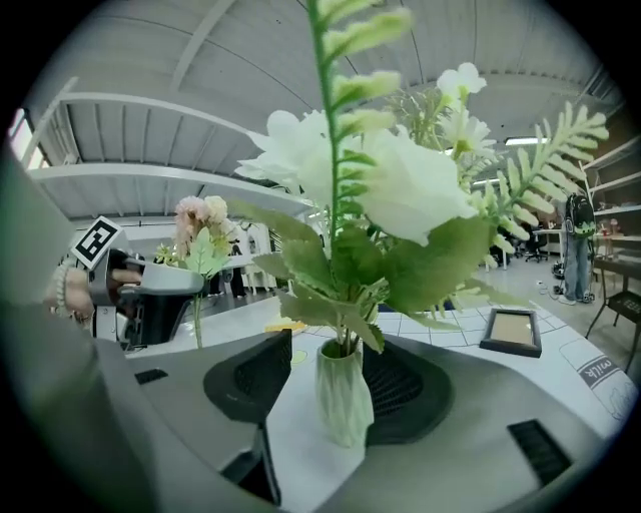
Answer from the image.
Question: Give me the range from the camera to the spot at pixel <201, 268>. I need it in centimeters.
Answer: Close to 17.3cm.

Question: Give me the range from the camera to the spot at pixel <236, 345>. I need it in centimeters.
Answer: Close to 7.7cm.

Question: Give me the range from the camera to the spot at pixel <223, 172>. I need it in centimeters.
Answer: Close to 113.2cm.

